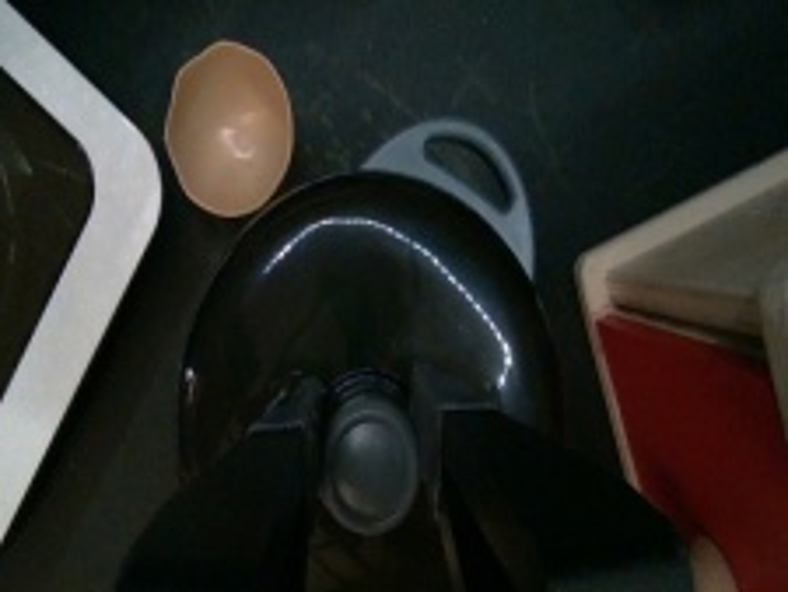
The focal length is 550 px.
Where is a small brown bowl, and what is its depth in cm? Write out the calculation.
Location: (232, 120)
Edge pixels: (166, 127), (292, 127)
Size in the image = 292 - 166 = 126 px
Actual size ≈ 4.4 cm
Depth = focal length · actual size / size in the image = 550 · 4.4 / 126 = 19.2 cm
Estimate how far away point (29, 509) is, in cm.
23.5
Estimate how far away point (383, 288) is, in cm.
14.7
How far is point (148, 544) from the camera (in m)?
0.077
